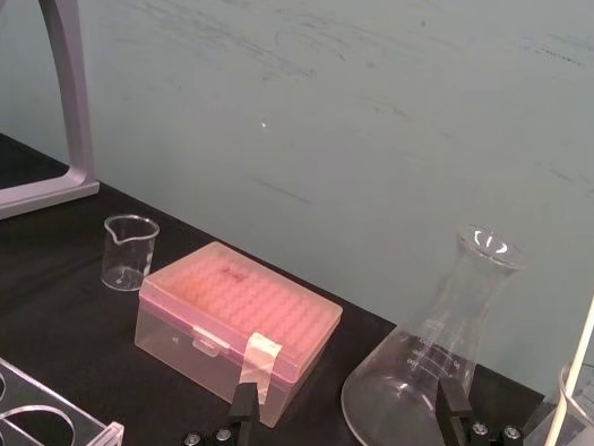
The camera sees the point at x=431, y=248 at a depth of 65 centimeters.
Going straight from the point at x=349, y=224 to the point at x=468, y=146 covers 21 centimeters.
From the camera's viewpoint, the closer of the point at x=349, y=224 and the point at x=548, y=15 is the point at x=548, y=15.
